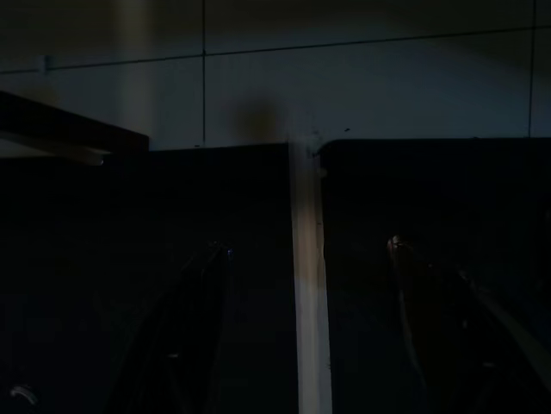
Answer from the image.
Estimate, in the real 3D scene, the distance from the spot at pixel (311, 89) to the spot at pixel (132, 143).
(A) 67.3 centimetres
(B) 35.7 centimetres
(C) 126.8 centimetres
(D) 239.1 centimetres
B
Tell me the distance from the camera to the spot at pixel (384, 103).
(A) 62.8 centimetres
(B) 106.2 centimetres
A
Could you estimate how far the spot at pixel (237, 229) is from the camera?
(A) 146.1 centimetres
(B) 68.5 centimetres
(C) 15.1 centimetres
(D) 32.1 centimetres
B
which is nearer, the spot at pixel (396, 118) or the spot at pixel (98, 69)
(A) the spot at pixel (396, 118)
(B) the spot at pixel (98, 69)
A
